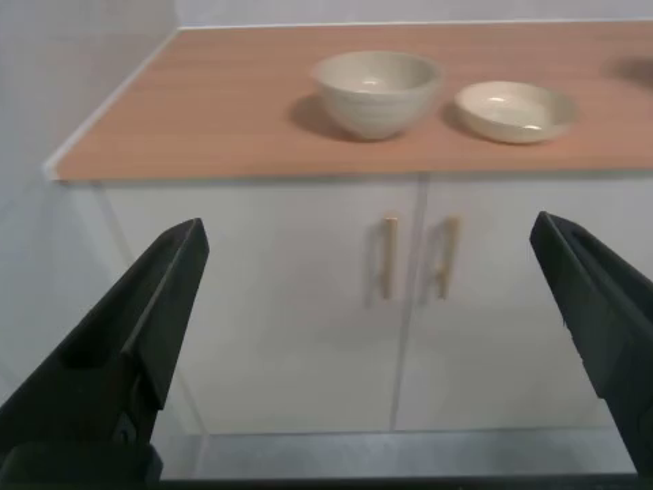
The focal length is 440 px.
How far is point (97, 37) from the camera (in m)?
0.557
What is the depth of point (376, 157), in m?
0.487
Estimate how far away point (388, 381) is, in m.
0.800
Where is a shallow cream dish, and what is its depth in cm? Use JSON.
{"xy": [514, 110], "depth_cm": 57.4}
